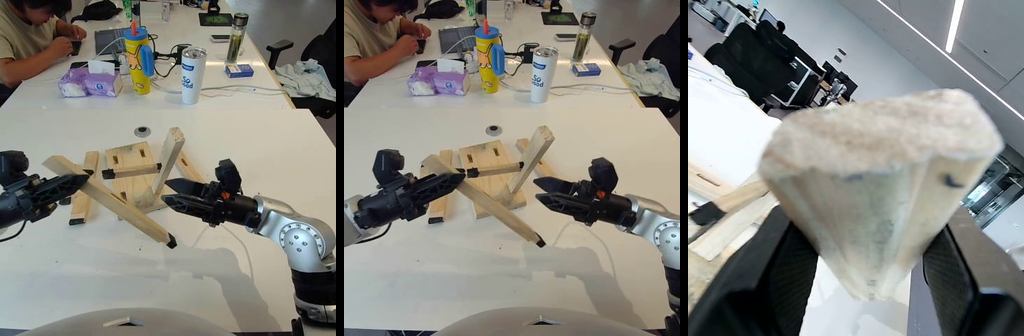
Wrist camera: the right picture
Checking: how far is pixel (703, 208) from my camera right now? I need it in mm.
131 millimeters
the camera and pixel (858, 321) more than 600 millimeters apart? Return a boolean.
false
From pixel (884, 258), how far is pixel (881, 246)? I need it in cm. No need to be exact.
1 centimeter
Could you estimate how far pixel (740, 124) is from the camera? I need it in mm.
595 millimeters
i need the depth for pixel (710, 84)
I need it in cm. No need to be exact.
68 centimeters
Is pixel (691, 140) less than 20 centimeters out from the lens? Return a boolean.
false
